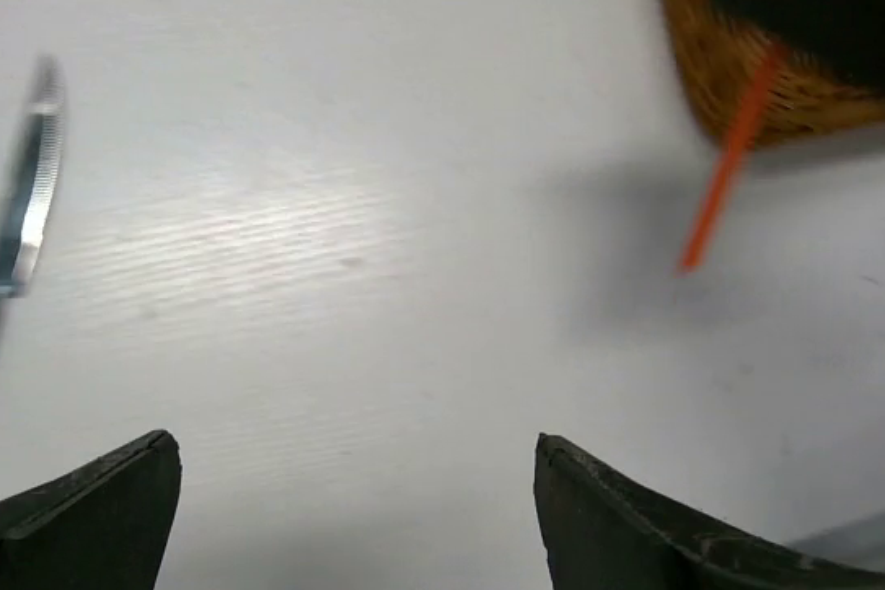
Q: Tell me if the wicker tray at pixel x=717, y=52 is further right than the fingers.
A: yep
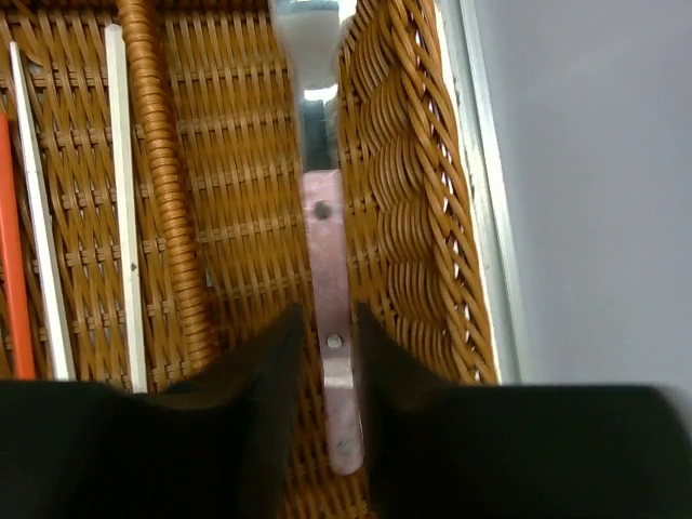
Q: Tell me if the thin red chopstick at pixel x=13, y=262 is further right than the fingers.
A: nope
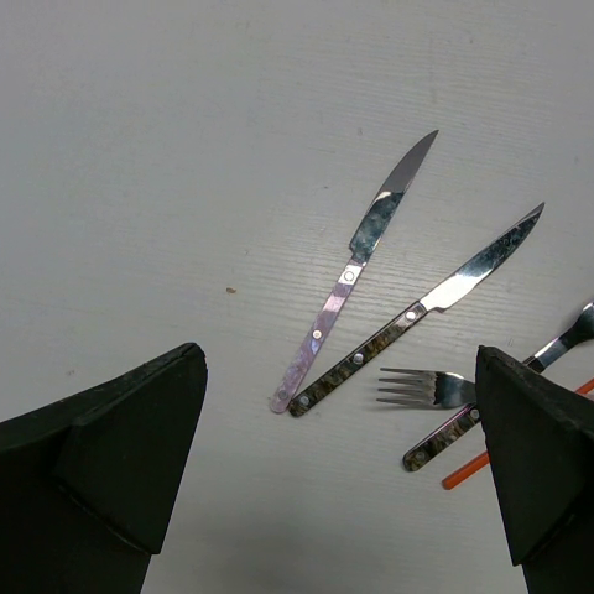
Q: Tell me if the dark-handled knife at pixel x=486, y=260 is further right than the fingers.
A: yep
